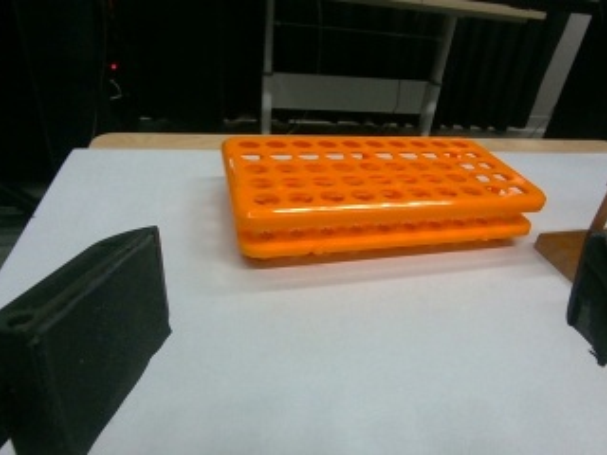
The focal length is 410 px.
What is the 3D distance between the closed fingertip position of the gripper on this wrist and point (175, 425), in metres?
0.135

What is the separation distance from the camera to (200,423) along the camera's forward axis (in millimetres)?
191

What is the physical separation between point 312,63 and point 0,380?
2.110 metres

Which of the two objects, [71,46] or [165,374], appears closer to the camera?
[165,374]

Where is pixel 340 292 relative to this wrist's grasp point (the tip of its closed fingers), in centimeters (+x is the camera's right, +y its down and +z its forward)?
(0.8, 3.6, 16.1)

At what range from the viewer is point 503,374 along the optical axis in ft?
0.741

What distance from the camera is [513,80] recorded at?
7.721ft

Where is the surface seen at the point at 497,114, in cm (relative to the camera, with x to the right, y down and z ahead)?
(120.2, -69.7, 246.8)

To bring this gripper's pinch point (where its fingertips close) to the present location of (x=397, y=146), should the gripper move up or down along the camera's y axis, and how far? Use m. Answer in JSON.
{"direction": "up", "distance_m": 0.083}

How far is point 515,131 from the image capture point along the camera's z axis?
2536 mm

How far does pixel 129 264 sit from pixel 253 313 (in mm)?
180

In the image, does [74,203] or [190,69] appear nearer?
[74,203]

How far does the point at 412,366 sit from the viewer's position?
0.741ft

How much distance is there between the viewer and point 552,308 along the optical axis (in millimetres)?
276

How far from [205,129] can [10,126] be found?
26.95 inches

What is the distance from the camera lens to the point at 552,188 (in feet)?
1.452

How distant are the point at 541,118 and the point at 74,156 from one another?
9.469 ft

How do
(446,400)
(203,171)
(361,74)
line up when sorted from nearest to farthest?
(446,400) < (203,171) < (361,74)

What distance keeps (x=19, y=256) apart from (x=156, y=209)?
9.7cm

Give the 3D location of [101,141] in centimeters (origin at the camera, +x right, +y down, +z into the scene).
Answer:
(-23.2, -10.0, 48.9)

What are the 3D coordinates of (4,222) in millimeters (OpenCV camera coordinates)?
(-950, -15, 1365)

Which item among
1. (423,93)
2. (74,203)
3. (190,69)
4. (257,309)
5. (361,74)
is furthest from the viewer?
(361,74)

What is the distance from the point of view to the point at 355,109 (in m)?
1.871

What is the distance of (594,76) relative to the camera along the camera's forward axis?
1293 mm

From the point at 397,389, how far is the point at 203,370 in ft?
0.332

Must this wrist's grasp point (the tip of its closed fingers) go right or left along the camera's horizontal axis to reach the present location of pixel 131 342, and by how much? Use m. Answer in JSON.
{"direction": "left", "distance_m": 0.048}

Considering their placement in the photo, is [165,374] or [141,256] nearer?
[141,256]
